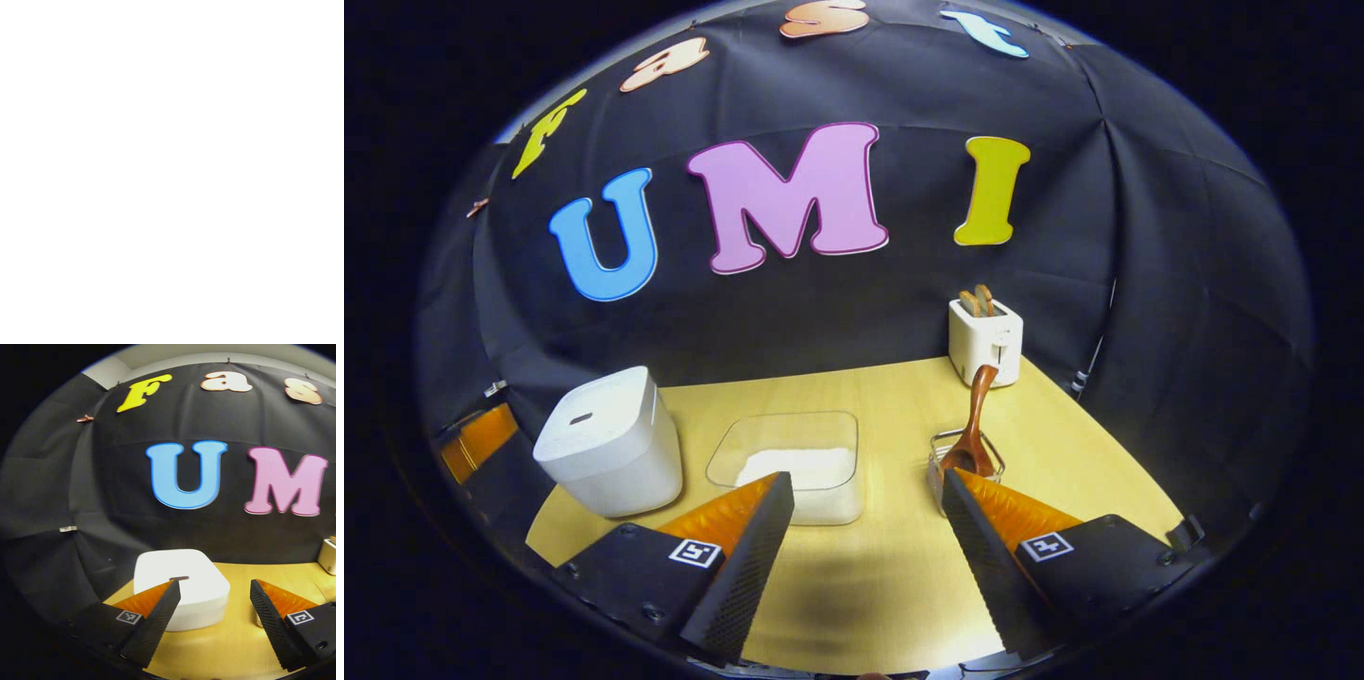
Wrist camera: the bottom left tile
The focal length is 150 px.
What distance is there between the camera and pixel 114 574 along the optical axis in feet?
2.682

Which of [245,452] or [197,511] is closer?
[245,452]

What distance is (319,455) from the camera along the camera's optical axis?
12.45 inches

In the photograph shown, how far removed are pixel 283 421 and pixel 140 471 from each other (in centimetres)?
65.3

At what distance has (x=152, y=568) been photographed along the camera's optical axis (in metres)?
0.415

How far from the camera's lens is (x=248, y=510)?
53.1cm

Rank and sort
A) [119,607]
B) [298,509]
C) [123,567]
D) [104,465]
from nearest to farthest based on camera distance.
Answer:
[119,607]
[298,509]
[104,465]
[123,567]

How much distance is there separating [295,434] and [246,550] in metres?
0.629

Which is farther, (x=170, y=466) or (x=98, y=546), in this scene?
(x=98, y=546)

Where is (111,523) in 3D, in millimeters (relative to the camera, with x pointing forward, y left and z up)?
(812, 325, -69)

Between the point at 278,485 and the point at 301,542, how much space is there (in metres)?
0.351

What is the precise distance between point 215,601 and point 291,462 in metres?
0.586

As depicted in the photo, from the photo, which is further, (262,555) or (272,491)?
(262,555)

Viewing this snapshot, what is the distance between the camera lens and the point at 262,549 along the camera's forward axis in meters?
0.569

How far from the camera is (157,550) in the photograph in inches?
31.02

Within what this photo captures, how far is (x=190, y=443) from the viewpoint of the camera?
533 mm

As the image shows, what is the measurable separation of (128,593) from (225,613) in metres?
0.369

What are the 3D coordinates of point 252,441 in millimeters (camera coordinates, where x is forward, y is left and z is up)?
(435, -290, 307)

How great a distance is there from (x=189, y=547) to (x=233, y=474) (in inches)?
17.23

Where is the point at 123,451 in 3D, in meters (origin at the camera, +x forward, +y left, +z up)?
(0.656, 0.237, 0.322)

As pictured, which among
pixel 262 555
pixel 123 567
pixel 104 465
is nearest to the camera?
pixel 262 555

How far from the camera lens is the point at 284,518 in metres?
0.479

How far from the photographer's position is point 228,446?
0.478 m
